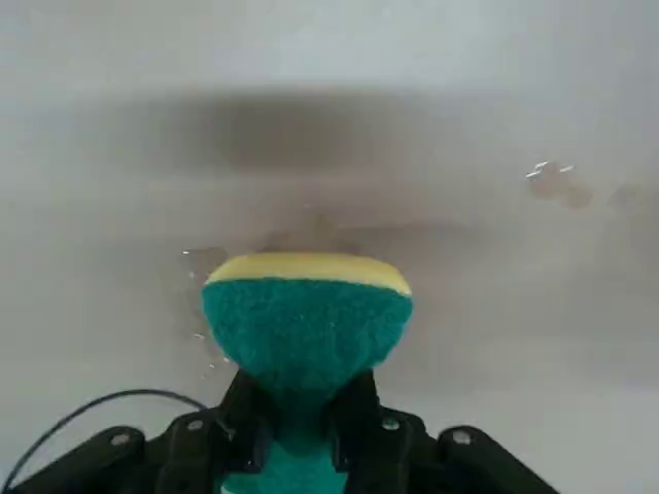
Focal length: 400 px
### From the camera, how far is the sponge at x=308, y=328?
123 mm

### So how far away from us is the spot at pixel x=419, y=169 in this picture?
175 mm

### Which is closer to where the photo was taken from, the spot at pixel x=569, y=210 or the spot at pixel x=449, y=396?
The spot at pixel x=569, y=210

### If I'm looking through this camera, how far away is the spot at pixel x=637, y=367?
216 mm

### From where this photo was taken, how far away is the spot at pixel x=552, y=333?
208 mm

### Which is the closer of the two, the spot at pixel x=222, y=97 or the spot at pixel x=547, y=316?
The spot at pixel x=222, y=97

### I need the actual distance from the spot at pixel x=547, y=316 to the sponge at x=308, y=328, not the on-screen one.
143 mm

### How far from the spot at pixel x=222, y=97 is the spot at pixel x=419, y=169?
89 mm

